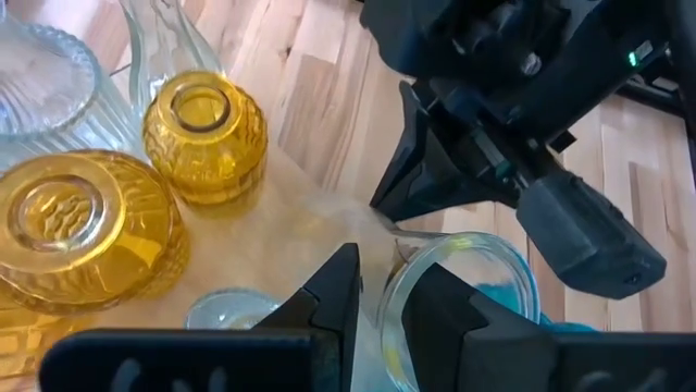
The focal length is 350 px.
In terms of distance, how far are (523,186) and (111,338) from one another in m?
0.137

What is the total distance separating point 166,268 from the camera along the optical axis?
0.176m

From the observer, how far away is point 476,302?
0.069 m

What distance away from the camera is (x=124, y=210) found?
136 mm

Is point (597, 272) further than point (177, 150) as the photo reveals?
No

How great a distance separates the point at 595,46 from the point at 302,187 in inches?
7.35

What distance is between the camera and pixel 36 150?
5.69 inches

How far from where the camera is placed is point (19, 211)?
4.87 inches

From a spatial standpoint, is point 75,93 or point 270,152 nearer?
point 75,93

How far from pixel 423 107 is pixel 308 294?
0.127m

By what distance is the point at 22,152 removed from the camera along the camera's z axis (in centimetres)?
14.2

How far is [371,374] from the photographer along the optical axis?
0.714ft

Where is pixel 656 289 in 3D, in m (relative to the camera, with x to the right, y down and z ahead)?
(0.318, 0.093, 0.362)

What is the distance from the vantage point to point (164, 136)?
0.510 ft

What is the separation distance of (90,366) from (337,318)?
36mm

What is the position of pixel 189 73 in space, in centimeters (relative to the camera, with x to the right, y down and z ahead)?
(-7.5, -5.8, 16.3)

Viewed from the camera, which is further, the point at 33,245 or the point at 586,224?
the point at 33,245

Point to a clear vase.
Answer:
(468, 273)
